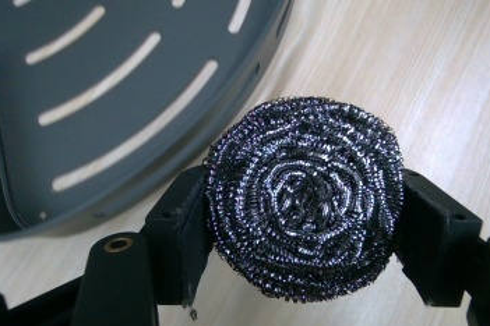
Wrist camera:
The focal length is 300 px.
width of the round steel-wool scourer seen at 305,163: 5.3 centimeters.
true distance the round steel-wool scourer seen at 305,163 to the dark slotted corner rack seen at 32,149: 17.2 centimeters.
depth of the round steel-wool scourer seen at 305,163: 8.1 centimeters.
